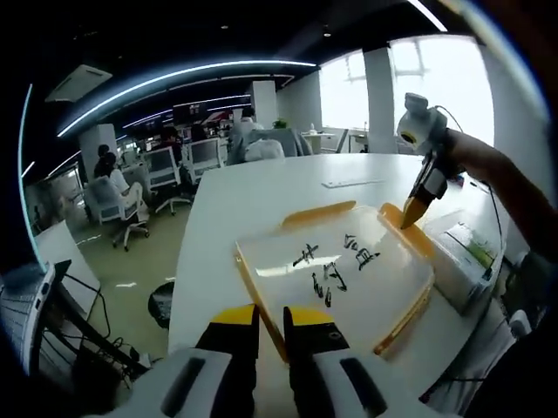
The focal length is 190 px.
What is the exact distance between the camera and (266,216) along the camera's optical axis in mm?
464

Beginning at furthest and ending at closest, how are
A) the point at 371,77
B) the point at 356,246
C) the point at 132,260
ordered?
the point at 371,77
the point at 132,260
the point at 356,246

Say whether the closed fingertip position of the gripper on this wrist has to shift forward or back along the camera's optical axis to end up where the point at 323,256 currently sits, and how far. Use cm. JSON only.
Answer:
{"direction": "forward", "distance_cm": 5.6}

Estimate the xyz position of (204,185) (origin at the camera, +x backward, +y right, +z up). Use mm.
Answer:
(-757, -315, 153)

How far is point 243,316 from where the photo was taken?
0.314 ft

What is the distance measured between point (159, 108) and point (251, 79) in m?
3.04

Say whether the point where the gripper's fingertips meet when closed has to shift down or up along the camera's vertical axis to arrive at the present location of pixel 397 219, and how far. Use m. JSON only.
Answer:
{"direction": "up", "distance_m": 0.053}

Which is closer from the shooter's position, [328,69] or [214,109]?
[328,69]

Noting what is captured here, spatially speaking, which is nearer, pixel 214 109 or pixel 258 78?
pixel 258 78

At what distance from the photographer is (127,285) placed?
3.918ft

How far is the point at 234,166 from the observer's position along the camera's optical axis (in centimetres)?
103.5

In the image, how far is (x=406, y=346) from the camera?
14.2 cm

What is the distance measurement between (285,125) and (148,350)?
156.01 inches

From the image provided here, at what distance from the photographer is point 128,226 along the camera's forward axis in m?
1.81

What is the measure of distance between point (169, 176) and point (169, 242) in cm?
102.4

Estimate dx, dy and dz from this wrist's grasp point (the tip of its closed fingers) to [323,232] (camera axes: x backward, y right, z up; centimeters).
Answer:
(-8.5, 5.8, 3.6)

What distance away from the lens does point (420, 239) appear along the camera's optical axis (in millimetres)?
194

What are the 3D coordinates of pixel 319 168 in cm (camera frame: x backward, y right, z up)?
(-84.4, 20.8, 25.1)

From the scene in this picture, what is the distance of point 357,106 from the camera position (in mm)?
2925

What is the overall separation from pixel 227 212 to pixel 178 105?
10.465ft

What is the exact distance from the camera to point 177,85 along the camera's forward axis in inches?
139.12

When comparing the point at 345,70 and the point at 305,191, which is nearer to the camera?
the point at 305,191

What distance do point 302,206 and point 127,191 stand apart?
217.1 centimetres

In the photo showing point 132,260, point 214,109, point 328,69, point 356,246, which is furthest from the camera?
point 214,109

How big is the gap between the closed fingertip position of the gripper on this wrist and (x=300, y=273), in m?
0.04

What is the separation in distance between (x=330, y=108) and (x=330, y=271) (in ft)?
15.50

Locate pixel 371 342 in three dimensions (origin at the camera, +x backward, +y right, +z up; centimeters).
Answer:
(-10.7, 7.5, -9.6)
